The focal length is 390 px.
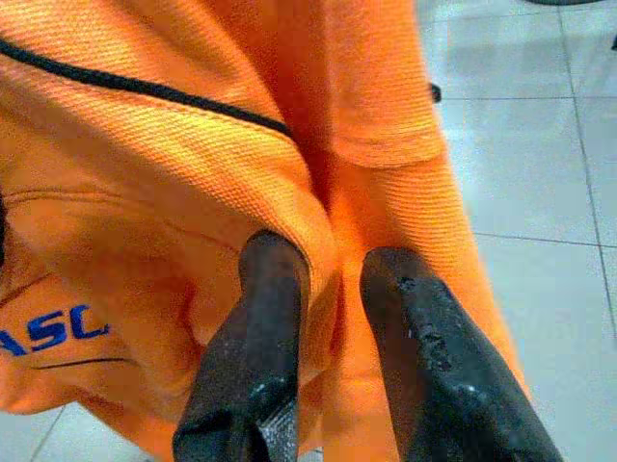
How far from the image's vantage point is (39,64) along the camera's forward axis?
75 millimetres

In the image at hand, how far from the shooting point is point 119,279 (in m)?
0.143

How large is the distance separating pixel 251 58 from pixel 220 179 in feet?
0.097

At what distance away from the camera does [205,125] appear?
8.6cm

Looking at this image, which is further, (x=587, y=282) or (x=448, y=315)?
(x=587, y=282)

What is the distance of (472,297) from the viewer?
0.327 ft

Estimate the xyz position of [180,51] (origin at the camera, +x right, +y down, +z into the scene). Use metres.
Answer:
(-0.027, -0.038, 0.081)

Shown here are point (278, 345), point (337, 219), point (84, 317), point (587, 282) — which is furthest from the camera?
point (587, 282)

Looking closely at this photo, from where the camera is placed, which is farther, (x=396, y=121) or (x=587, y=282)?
(x=587, y=282)

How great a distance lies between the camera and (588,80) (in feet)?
3.509

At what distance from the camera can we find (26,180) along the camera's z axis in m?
0.119

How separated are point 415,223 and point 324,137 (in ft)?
0.106

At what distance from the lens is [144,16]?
0.077 metres

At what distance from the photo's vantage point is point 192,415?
58 mm

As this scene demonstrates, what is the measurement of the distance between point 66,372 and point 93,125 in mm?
178

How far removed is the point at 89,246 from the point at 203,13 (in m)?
0.091

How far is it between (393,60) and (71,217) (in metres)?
0.110

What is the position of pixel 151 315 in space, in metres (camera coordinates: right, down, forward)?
(-0.062, 0.034, 0.152)

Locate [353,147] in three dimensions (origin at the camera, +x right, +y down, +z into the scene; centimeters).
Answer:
(1.0, -1.9, 9.0)

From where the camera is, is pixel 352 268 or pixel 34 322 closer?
pixel 352 268

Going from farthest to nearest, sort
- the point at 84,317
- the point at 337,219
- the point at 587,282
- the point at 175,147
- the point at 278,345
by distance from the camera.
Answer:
the point at 587,282 → the point at 84,317 → the point at 337,219 → the point at 175,147 → the point at 278,345

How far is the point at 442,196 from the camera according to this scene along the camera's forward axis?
0.296ft

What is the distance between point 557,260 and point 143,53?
927 mm
